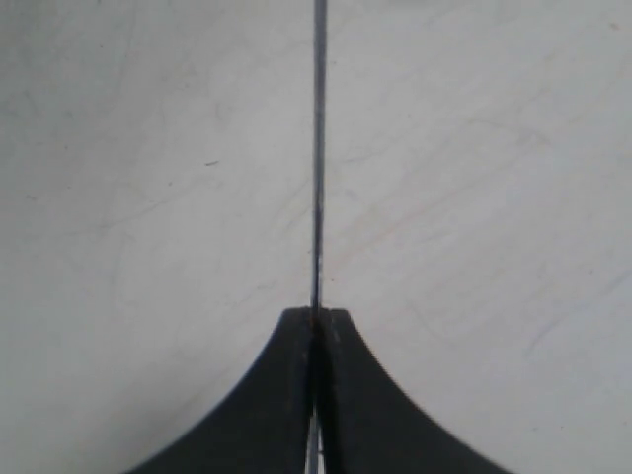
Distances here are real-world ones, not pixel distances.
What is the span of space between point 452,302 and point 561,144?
0.057m

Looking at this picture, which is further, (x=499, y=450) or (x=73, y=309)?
(x=73, y=309)

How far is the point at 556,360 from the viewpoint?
0.493 ft

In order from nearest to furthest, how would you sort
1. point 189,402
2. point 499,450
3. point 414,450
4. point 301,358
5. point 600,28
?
point 414,450
point 301,358
point 600,28
point 499,450
point 189,402

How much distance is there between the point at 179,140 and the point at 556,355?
0.456 feet

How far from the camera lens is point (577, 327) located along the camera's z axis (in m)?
0.148

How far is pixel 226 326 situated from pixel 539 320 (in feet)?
0.336

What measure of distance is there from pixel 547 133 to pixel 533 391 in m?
0.079

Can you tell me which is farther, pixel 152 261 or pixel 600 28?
pixel 152 261

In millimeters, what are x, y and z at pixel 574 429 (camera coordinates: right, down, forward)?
(81, 66, 152)

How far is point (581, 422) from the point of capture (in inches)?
5.96

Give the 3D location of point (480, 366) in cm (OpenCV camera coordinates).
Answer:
(5.3, 4.8, 15.6)

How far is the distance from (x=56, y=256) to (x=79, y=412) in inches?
2.43

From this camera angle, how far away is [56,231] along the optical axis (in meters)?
0.181

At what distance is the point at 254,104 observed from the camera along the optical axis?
0.159m

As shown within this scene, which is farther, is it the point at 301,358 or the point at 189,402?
the point at 189,402

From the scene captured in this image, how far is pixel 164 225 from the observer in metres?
0.172

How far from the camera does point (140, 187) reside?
17.2cm

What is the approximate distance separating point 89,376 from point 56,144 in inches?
3.46

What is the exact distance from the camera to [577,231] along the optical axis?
0.472 feet

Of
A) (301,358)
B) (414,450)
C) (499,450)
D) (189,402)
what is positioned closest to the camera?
(414,450)

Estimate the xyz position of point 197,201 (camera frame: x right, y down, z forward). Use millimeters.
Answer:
(-40, -5, 168)

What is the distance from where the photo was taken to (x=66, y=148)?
0.176m
